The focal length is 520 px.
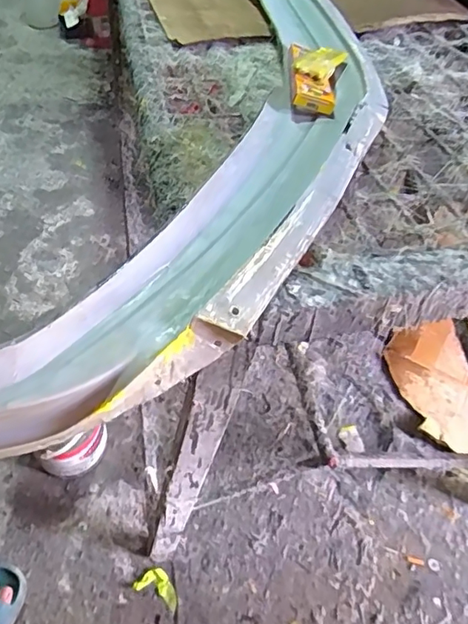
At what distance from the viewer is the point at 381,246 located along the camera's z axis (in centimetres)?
52.5

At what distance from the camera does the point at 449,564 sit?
1.164m

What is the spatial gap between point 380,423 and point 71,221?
103.6cm

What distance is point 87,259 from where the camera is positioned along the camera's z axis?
4.950 ft

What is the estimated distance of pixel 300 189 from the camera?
1.764 feet

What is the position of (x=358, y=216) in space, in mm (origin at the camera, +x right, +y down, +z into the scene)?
(129, -103, 558)

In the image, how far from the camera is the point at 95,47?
2186 millimetres

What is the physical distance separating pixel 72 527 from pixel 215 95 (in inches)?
35.51

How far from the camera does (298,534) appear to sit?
3.794ft

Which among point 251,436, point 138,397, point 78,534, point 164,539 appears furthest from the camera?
point 251,436

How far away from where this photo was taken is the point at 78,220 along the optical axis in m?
1.588

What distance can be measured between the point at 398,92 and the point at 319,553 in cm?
88.0

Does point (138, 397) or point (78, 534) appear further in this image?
point (78, 534)

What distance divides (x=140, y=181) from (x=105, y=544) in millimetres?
762

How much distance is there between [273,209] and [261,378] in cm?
84.9

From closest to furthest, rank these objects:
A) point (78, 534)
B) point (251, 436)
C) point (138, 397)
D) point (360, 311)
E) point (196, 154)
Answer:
point (138, 397), point (360, 311), point (196, 154), point (78, 534), point (251, 436)

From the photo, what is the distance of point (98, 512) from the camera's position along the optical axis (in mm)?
1135

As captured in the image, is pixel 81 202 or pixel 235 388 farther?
pixel 81 202

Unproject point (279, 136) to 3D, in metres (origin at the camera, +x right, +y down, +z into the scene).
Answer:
(0.053, -0.208, 0.604)

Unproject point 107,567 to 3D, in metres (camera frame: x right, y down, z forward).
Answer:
(-0.255, 0.493, 1.083)

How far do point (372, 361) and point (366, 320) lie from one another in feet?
3.093

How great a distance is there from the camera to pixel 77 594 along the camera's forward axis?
1.055 m
